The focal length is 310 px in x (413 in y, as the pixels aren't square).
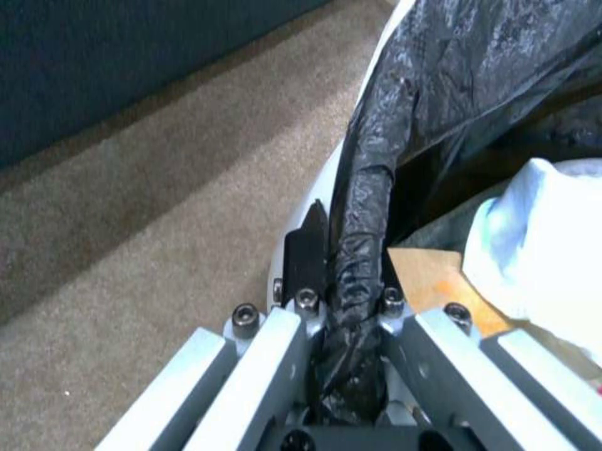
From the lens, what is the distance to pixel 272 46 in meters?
0.574

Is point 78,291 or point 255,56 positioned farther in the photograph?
point 255,56

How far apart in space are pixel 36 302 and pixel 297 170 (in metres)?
0.355

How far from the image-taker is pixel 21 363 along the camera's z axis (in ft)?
1.049

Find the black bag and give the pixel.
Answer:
[464,69]

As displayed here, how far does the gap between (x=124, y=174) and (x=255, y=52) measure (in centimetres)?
28.1

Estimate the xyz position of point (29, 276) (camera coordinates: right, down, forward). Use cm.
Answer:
(-30.9, 4.5, 34.8)

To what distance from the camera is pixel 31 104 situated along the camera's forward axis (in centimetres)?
19.2

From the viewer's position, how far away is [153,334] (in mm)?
361

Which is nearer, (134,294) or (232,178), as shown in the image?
(134,294)

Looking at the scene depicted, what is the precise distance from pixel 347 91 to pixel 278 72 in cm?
13.2

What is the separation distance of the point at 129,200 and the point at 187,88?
0.172m

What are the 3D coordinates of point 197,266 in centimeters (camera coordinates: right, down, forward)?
(-13.3, 4.1, 40.2)

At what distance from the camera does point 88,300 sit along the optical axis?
35.5 cm

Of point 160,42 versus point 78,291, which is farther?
point 78,291

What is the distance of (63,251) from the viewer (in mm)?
366

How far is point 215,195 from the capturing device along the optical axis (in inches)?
17.40

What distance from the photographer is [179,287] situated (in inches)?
15.22
